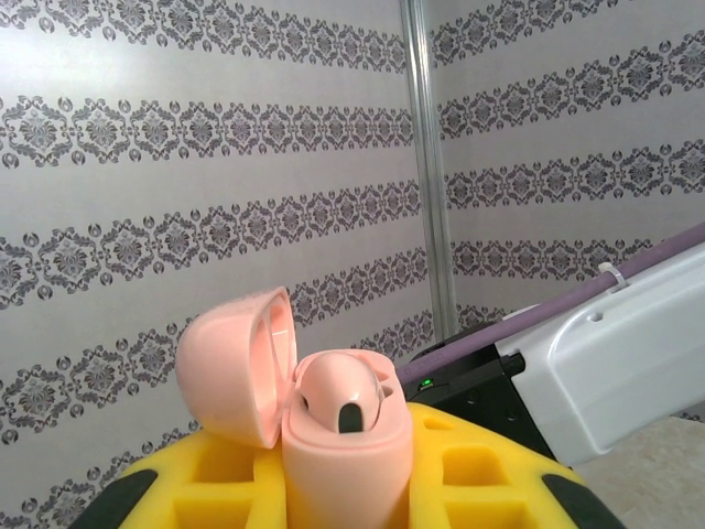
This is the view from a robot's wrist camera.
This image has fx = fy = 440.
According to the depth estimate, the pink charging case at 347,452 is 58mm from the camera.
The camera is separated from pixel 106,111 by 483mm.
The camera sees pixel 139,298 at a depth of 513mm.
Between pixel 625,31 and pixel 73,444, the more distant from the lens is pixel 625,31.
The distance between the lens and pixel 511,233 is 784mm.
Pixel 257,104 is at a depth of 615mm.
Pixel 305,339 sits 686mm from the camera.
